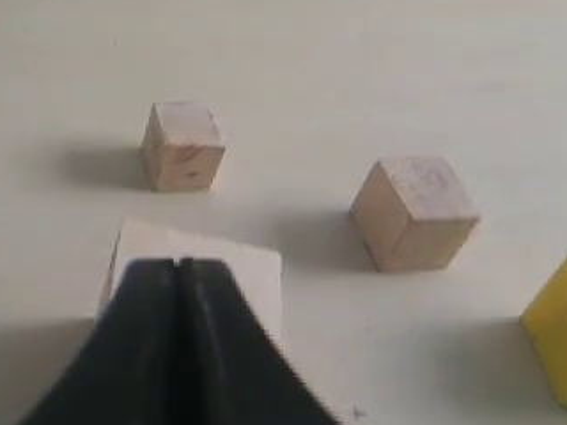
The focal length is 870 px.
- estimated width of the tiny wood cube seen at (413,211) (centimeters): 6.7
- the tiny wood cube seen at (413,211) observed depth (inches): 20.3
